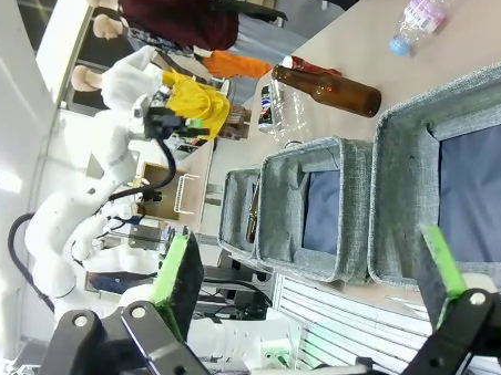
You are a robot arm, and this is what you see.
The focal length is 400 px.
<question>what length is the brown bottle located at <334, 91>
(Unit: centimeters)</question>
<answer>19.4 cm.</answer>
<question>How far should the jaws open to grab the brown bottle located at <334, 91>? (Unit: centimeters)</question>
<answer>5.0 cm.</answer>
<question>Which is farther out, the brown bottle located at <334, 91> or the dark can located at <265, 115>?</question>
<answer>The dark can.</answer>
